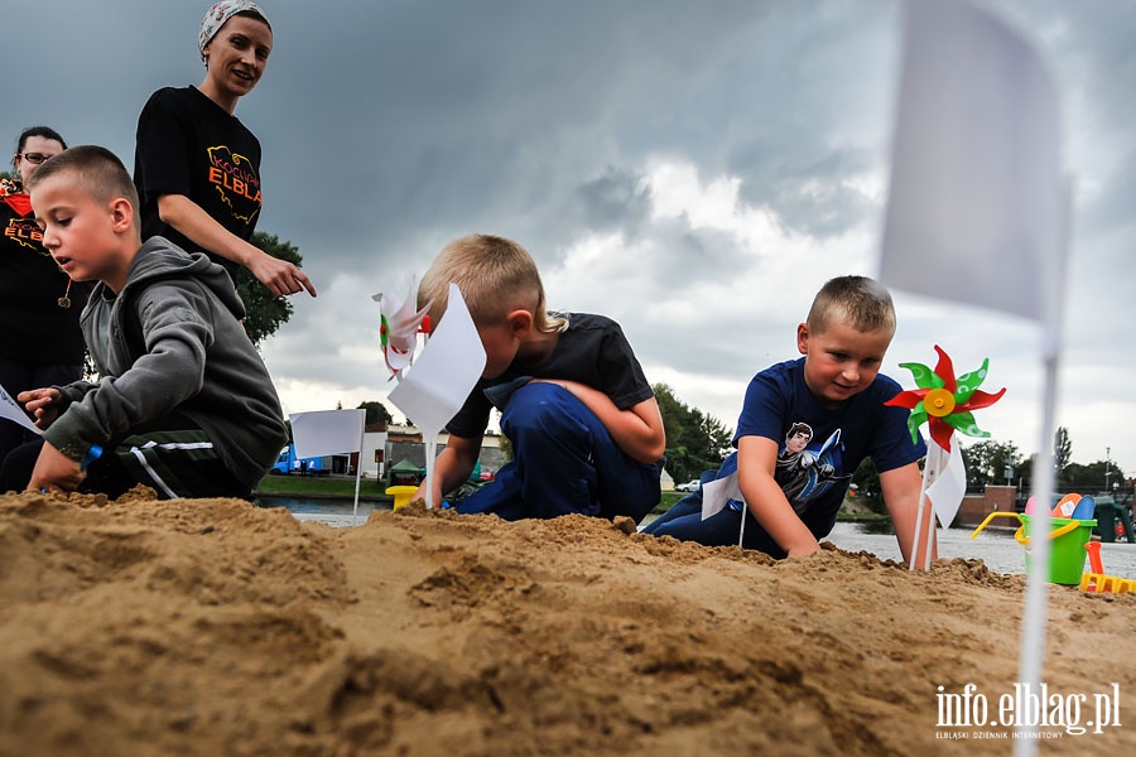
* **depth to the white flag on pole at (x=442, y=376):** 4.7 ft
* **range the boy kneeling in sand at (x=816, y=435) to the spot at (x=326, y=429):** 3.0 ft
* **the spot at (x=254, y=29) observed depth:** 6.4 ft
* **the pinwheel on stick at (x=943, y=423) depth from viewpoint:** 5.5 ft
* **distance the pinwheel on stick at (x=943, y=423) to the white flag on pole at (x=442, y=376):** 2.7 ft
